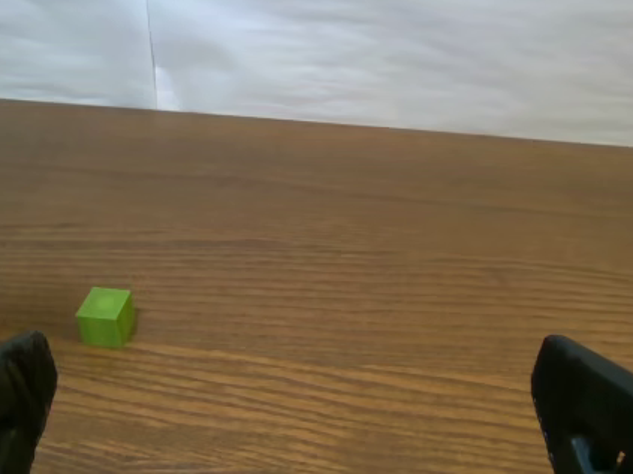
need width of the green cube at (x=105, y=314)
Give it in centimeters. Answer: 3.4 cm
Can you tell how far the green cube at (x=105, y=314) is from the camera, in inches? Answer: 11.9 in
